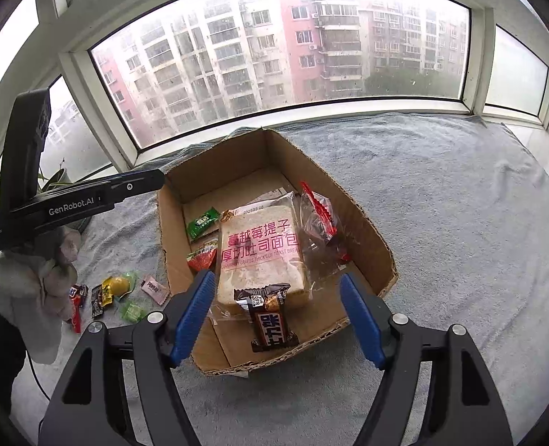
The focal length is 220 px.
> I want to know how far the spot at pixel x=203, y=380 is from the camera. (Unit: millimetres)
162mm.
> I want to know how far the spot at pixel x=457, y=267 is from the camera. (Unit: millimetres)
176mm.
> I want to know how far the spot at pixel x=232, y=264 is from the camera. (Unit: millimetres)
193mm.
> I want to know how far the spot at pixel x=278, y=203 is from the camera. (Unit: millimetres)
213mm.
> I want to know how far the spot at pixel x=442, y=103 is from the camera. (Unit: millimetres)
359mm.
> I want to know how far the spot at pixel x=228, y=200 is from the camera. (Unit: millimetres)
293mm.
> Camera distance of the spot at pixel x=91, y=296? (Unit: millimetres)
228mm.
